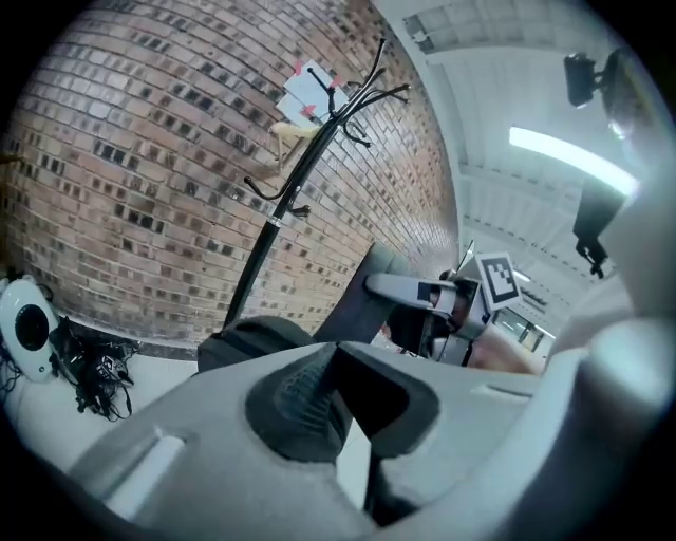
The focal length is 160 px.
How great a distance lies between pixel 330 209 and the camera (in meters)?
0.839

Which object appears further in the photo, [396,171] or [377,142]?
[396,171]

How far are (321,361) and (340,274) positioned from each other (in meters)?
1.041

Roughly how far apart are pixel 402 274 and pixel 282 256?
70.1cm

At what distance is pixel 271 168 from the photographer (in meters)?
0.571

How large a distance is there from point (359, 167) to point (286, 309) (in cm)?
96.4

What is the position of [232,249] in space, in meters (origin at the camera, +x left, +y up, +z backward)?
(0.466, 0.088, -0.628)

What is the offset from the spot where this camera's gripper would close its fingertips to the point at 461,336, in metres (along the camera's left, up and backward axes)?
(-0.122, -0.018, -0.027)

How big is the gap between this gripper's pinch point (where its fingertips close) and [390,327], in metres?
0.119

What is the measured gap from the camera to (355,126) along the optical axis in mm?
504

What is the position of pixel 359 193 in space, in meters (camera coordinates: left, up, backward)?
(-0.129, 0.458, -0.904)

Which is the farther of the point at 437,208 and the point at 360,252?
the point at 437,208

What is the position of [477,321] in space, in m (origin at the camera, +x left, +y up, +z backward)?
(-0.140, -0.052, -0.126)

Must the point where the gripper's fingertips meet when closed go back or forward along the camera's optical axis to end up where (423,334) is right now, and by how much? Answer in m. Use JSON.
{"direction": "forward", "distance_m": 0.071}

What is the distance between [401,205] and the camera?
3.962 ft

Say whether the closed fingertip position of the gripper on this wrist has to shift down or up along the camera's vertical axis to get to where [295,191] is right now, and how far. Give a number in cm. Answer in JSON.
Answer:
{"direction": "up", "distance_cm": 28.5}

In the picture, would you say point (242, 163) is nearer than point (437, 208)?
Yes

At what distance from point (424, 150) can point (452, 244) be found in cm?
239.3

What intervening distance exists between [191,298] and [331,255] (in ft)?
2.606

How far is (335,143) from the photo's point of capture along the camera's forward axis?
666 millimetres

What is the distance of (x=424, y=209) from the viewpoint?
147.0 centimetres

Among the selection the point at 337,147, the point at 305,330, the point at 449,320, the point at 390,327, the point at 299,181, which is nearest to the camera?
the point at 449,320

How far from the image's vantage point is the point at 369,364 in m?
0.080

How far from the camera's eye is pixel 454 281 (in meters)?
0.158

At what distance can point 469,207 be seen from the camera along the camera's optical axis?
2.536 meters

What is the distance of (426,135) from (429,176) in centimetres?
38.6

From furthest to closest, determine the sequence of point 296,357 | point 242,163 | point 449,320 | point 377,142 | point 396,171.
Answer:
1. point 396,171
2. point 377,142
3. point 242,163
4. point 449,320
5. point 296,357
